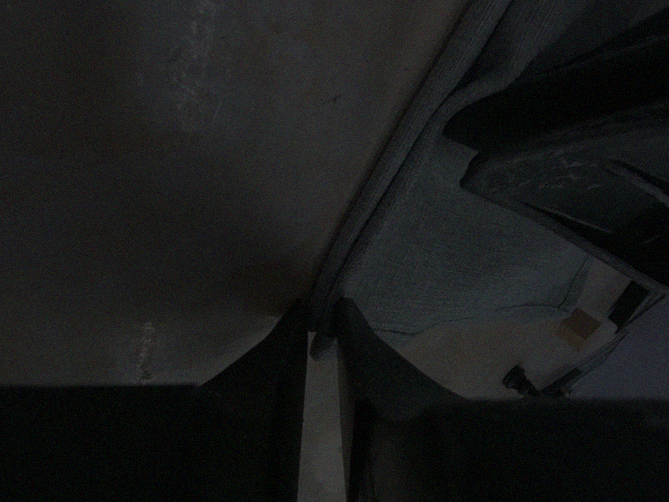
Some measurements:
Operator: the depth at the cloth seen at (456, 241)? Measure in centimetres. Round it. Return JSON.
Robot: {"result_cm": 18}
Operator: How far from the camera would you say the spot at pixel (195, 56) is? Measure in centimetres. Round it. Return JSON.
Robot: {"result_cm": 8}
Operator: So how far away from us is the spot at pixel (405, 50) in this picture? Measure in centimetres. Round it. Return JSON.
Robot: {"result_cm": 11}
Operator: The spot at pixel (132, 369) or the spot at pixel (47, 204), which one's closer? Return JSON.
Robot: {"result": "spot at pixel (47, 204)"}
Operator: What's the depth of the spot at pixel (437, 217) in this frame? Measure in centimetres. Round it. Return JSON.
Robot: {"result_cm": 16}
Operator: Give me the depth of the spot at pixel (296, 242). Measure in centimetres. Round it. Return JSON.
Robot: {"result_cm": 13}
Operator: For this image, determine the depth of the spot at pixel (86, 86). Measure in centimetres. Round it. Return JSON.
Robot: {"result_cm": 7}
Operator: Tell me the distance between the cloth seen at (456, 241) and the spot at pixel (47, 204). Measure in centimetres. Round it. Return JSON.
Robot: {"result_cm": 14}
